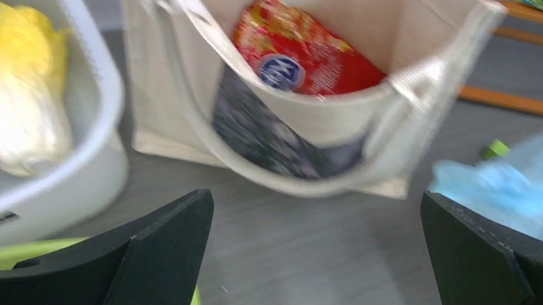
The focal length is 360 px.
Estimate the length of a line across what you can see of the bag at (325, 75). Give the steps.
Physical span ≈ 31.6 cm
Edges: (131, 75), (467, 75)
Span in the image = 467 - 131 = 336 px
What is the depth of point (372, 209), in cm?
48.1
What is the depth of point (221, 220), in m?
0.438
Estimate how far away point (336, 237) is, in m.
0.455
